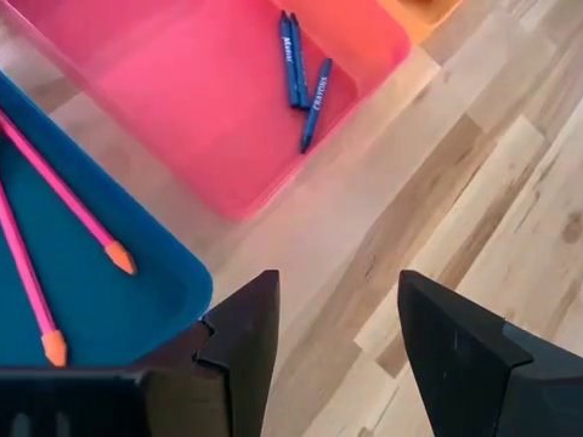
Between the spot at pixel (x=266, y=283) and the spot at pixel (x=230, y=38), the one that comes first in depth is the spot at pixel (x=266, y=283).
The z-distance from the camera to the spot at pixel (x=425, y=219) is 32.4cm.
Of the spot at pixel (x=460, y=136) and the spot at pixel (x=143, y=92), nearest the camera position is the spot at pixel (x=143, y=92).
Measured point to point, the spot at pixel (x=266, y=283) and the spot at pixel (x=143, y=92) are 24.8cm apart.
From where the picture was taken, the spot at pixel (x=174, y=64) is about 30.4cm away.
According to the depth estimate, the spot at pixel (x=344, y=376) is 28.3cm from the camera.
